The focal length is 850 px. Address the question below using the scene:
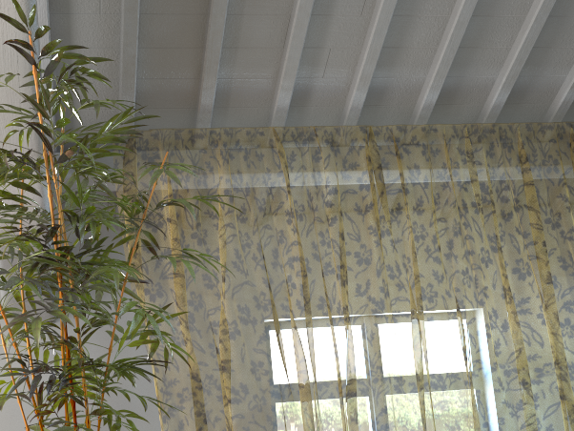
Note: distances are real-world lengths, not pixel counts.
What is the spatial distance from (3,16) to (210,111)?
181 cm

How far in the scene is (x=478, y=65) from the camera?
488 centimetres

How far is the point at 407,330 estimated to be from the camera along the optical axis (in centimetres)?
1016

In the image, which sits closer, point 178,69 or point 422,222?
point 178,69

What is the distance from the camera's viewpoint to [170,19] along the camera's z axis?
4219mm

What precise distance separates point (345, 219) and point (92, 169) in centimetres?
741

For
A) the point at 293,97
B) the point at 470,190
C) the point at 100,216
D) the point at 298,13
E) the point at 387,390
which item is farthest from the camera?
the point at 470,190

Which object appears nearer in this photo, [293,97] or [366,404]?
[293,97]

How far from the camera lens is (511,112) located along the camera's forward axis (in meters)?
5.23

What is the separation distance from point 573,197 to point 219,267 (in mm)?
4326

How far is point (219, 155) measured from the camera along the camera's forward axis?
32.2 feet

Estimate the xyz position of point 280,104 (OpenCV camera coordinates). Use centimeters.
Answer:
(-4, -61, 472)

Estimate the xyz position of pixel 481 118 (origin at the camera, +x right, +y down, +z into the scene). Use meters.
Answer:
(1.14, -0.57, 5.18)

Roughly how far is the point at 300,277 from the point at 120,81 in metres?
6.22

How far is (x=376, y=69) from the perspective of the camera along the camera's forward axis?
4.75 m

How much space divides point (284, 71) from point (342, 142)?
6124 mm

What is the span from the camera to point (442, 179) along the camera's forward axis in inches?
407

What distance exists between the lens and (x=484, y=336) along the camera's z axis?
9.70 meters

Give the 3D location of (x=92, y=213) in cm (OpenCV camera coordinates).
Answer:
(-69, -1, 296)

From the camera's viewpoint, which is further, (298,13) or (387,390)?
(387,390)

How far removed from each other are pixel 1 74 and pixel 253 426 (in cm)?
715

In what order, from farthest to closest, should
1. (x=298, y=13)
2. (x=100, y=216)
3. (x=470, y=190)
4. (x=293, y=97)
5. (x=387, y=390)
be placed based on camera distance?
(x=470, y=190) > (x=387, y=390) > (x=293, y=97) > (x=298, y=13) > (x=100, y=216)

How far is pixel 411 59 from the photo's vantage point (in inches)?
187
